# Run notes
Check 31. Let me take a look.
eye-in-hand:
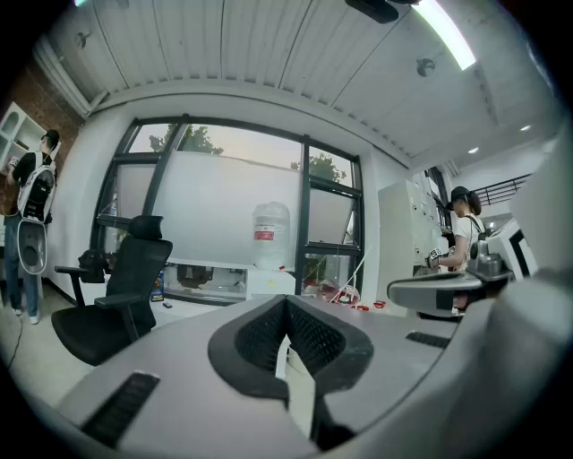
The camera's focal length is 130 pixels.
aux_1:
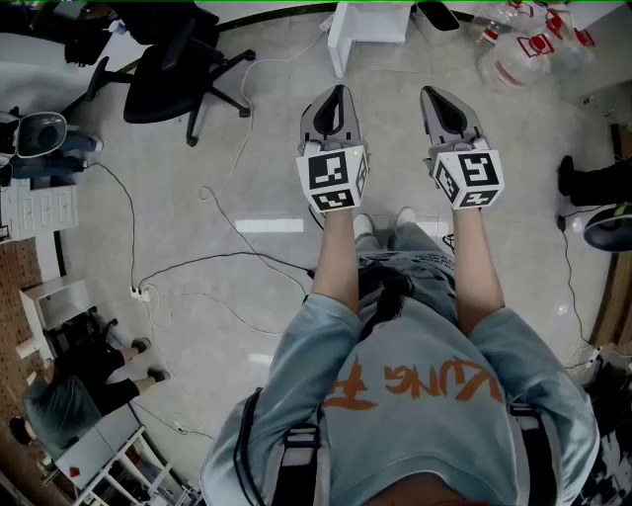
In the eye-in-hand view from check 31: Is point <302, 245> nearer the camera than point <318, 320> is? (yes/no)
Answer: No
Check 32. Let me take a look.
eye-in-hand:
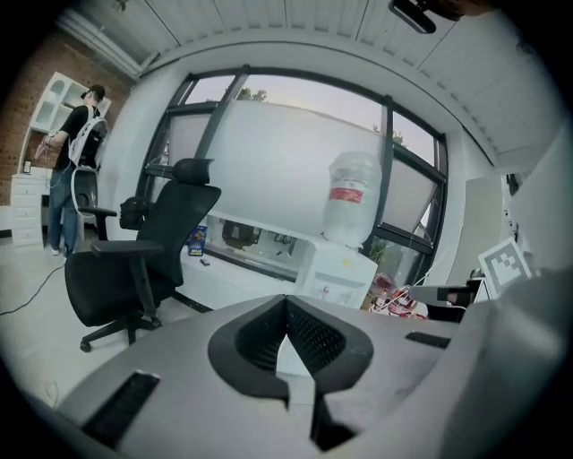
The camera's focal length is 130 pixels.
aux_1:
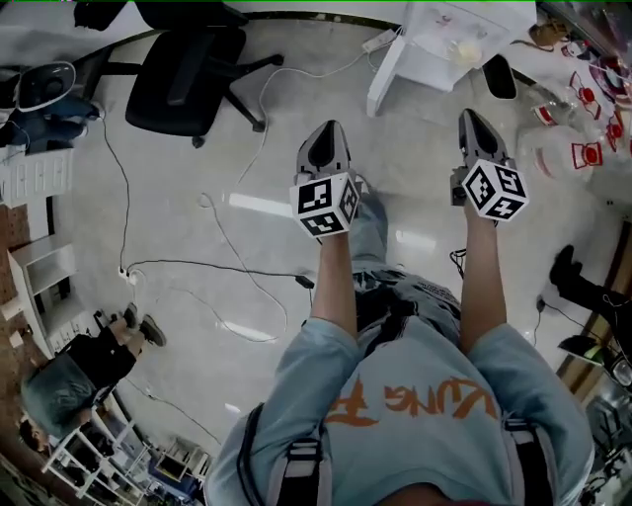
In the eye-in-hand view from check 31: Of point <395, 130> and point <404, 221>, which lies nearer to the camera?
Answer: It's point <404, 221>.
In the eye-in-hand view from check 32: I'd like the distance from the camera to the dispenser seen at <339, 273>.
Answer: It's about 54 cm away.
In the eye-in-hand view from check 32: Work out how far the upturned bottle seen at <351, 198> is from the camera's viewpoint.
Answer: It's about 56 cm away.
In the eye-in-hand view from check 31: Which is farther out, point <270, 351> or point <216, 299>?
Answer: Looks like point <216, 299>.
